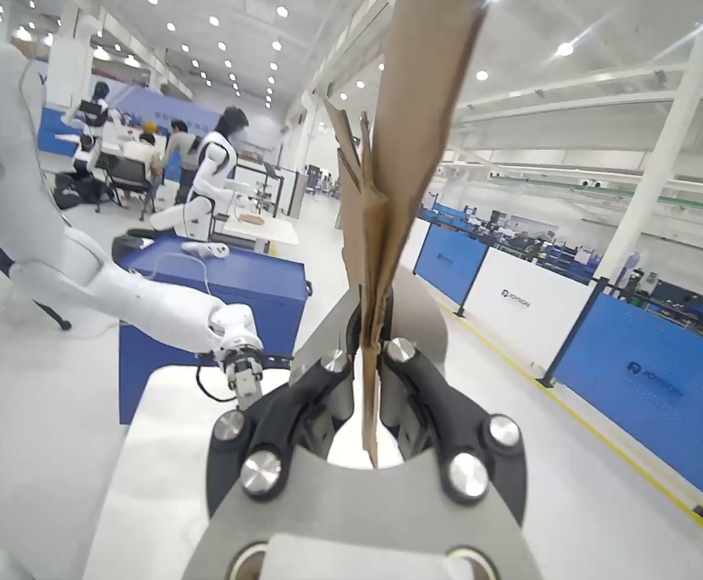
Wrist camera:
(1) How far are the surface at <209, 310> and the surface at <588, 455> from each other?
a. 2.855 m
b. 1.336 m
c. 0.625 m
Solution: a.
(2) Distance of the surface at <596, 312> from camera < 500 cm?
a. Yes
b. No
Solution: a.
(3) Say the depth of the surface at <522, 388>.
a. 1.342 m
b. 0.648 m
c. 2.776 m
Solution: c.
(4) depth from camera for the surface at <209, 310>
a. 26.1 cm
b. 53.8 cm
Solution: b.
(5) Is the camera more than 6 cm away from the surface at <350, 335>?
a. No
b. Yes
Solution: b.
